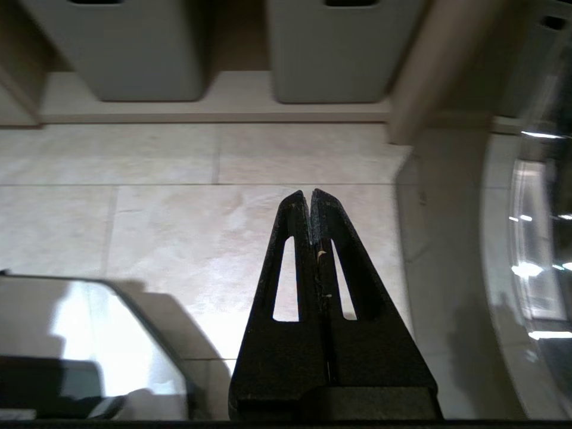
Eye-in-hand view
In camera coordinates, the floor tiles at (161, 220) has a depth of 28.9 inches.
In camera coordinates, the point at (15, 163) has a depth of 30.1 inches.
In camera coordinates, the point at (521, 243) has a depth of 13.9 inches.
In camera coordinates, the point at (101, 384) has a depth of 16.4 inches.
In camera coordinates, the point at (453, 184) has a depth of 19.2 inches.
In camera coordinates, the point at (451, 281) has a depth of 19.6 inches.
